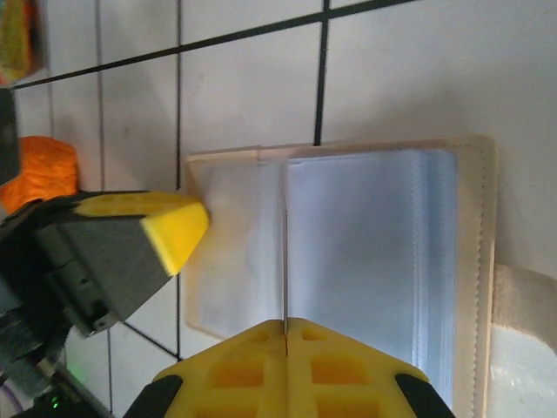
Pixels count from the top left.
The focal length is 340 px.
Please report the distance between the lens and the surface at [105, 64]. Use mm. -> 255 millimetres
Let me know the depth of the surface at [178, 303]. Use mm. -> 229 millimetres
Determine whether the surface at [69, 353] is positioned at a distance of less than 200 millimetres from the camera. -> nope
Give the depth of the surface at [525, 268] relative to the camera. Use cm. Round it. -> 11 centimetres
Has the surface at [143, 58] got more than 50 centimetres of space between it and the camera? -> nope
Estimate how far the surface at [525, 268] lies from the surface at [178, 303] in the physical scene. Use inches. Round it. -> 8 inches
